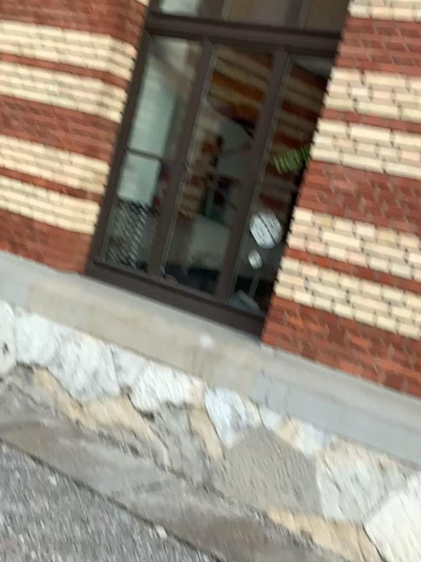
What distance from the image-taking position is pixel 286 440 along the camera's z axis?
4.73 m

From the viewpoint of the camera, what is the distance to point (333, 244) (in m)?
4.85

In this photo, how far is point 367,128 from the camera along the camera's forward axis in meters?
4.82

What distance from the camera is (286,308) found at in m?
4.97

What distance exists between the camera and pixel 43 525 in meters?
4.29

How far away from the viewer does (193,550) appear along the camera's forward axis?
4.42 meters

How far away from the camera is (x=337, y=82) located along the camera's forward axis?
196 inches

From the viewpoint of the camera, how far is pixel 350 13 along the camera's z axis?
16.3 ft
